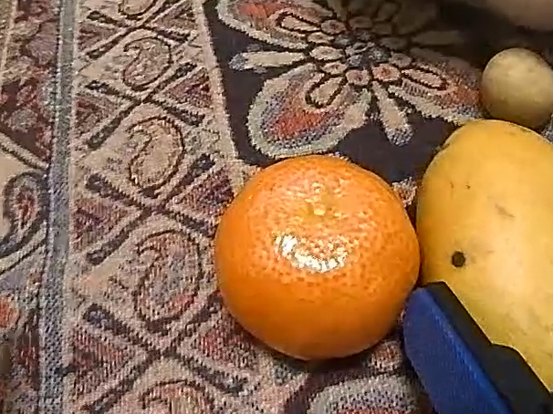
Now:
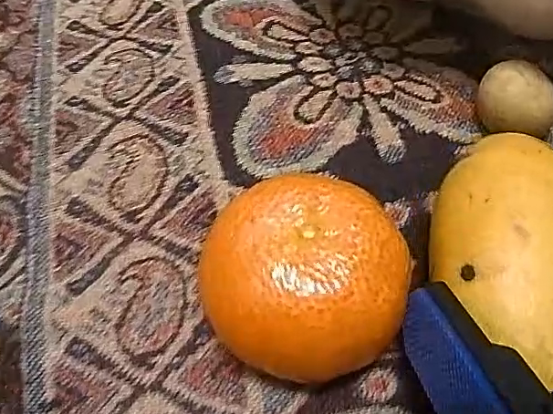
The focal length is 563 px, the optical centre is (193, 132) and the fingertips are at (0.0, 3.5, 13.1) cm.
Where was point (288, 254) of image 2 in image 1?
[298, 232]
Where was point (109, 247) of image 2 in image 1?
[127, 220]
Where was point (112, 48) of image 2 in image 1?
[131, 37]
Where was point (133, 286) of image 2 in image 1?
[150, 257]
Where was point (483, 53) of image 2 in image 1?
[485, 44]
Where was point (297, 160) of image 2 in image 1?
[308, 141]
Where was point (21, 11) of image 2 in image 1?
[43, 2]
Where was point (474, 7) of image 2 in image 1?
out of view
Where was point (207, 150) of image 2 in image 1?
[222, 132]
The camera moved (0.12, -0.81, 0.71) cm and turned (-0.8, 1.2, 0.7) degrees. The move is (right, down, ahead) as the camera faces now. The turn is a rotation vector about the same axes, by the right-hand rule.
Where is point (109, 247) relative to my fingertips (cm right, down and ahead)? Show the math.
In image 1: (127, 220)
Lens distortion: small
Corrected for the turn = (127, 220) rotated by (0.8, -1.2, -0.7) degrees = (116, 213)
Parallax in y = 213 − 247 = -34 px
Pixels from centre = 213 − 132 = 81 px
Depth = (focal length × move down − pixels from centre × move ahead) / parallax = (563 × (-0.81) − 81 × 0.71) / (-34) = (-456.03 − 57.51) / (-34) = -513.54 / (-34) = 15.1 cm
Right of the camera = (x − centre x) × depth / focal length = (109 − 193) × 15.1 / 563 = -2.3 cm
Down from the camera = (y − centre y) × depth / focal length = (247 − 132) × 15.1 / 563 = 3.1 cm
From the fingertips = (right, down, depth) − fingertips = (-2.3, 3.1, 15.1) − (0.0, 3.5, 13.1) = (-2.3, -0.4, 2.0) cm
Would closing now pinch that exact spot? no
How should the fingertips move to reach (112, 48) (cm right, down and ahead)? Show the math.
In image 1: (131, 37)
Lens distortion: small
Corrected for the turn = (131, 37) rotated by (0.8, -1.2, -0.7) degrees = (118, 29)
Parallax in y = 29 − 48 = -19 px
Pixels from centre = 29 − 132 = -103 px
Depth = (focal length × move down − pixels from centre × move ahead) / parallax = (563 × (-0.81) − (-103) × 0.71) / (-19) = (-456.03 − (-73.13)) / (-19) = -382.9 / (-19) = 20.2 cm
Right of the camera = (x − centre x) × depth / focal length = (112 − 193) × 20.2 / 563 = -2.9 cm
Down from the camera = (y − centre y) × depth / focal length = (48 − 132) × 20.2 / 563 = -3.0 cm
From the fingertips = (right, down, depth) − fingertips = (-2.9, -3.0, 20.2) − (0.0, 3.5, 13.1) = (-2.9, -6.5, 7.1) cm
Would closing now pinch that exact spot? no
